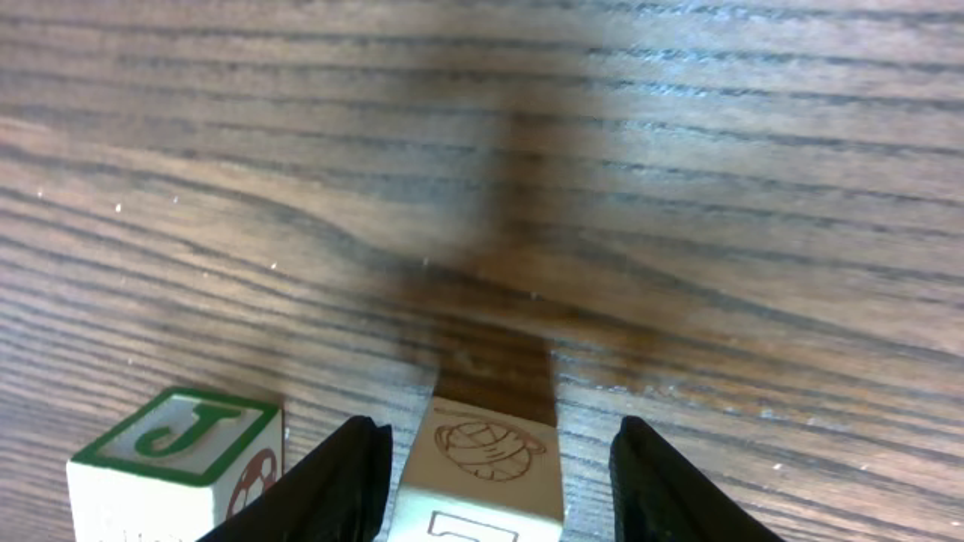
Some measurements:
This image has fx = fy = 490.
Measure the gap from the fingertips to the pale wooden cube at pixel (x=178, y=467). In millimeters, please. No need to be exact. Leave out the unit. 60
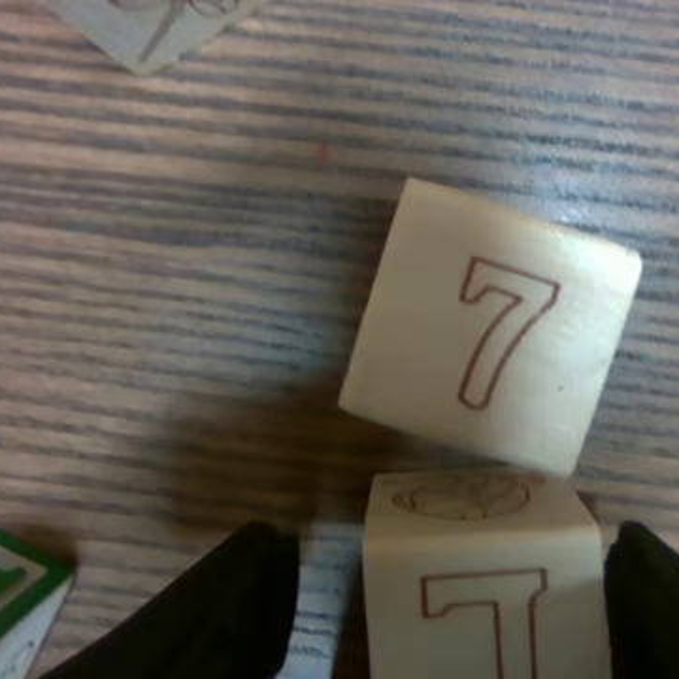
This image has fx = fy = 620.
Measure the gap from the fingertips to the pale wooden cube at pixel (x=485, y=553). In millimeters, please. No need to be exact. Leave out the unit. 19
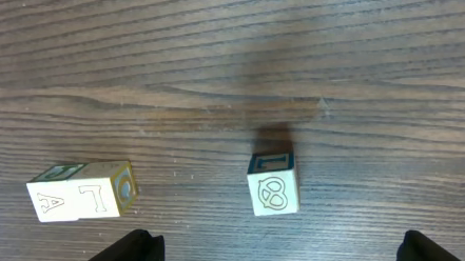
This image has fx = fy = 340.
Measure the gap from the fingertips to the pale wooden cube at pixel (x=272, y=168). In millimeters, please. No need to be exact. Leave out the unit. 118
